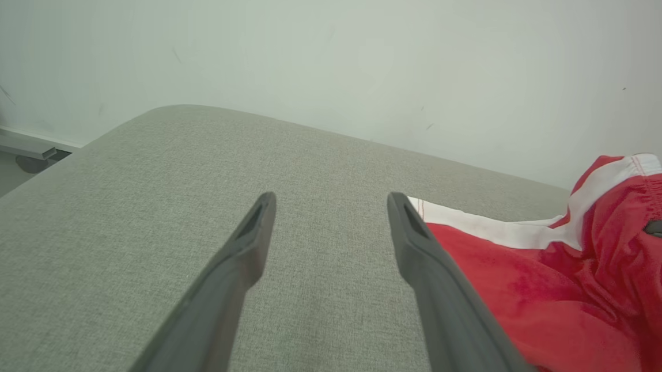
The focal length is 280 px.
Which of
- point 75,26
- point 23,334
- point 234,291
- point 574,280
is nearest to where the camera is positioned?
point 234,291

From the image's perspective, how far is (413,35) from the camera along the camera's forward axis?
51.6cm

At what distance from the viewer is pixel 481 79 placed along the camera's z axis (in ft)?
1.817

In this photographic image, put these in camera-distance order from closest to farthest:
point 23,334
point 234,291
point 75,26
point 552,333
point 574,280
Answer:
point 234,291 → point 23,334 → point 552,333 → point 574,280 → point 75,26

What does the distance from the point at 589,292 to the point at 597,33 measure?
0.564 meters

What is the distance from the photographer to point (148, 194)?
0.807ft

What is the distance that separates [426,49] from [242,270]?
0.574 metres

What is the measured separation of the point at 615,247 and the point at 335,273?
0.678ft

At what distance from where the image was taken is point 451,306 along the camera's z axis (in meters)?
0.063

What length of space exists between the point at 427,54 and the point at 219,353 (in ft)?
1.950

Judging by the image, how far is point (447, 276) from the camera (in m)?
0.069

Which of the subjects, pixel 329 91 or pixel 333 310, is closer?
pixel 333 310

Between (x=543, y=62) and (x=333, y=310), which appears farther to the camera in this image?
(x=543, y=62)

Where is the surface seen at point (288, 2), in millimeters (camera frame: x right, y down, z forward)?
(-80, -341, 494)

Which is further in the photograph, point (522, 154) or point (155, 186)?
point (522, 154)

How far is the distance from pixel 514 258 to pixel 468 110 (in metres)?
0.432

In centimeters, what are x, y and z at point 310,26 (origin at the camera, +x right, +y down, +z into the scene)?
(-4.1, -30.4, 51.5)

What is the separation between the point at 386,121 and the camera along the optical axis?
2.001ft

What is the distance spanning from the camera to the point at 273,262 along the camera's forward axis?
21.5 cm

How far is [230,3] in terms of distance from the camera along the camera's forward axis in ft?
1.634

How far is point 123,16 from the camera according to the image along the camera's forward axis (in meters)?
0.514

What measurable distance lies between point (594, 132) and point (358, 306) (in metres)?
0.723

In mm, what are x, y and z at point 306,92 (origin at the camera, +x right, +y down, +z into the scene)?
(-54, -198, 582)
